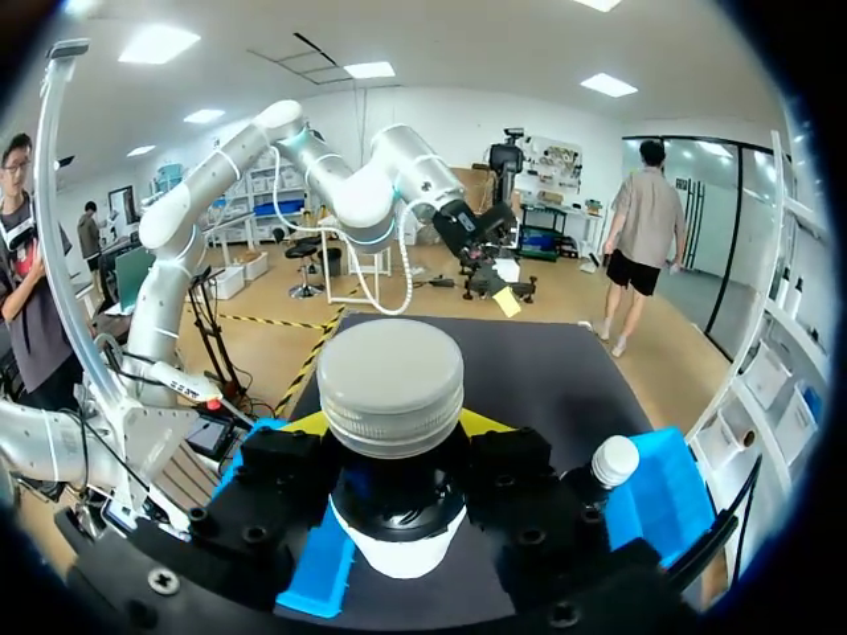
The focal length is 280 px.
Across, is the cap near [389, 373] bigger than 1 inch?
yes
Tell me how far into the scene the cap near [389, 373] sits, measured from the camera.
3.0 inches
